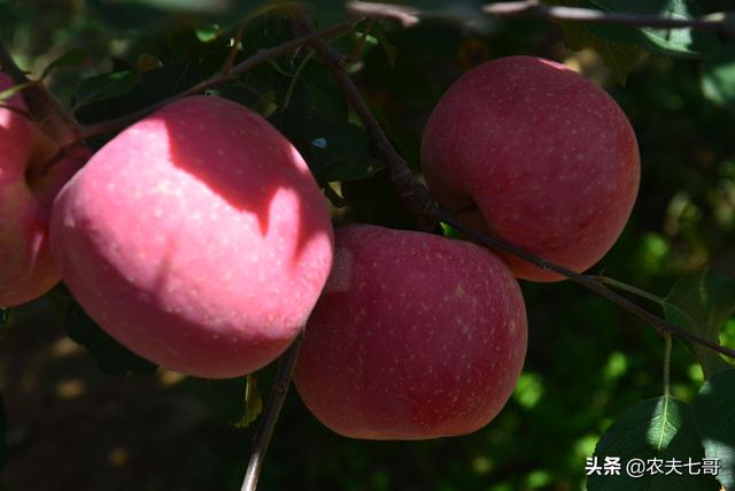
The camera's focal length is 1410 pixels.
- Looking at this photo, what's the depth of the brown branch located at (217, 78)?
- approximately 17 in
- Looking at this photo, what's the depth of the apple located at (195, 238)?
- approximately 16 in
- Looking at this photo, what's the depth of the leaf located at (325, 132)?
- approximately 20 in
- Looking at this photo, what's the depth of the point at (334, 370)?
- approximately 19 in
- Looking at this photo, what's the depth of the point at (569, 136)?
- approximately 19 in
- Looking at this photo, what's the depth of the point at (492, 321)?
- approximately 19 in
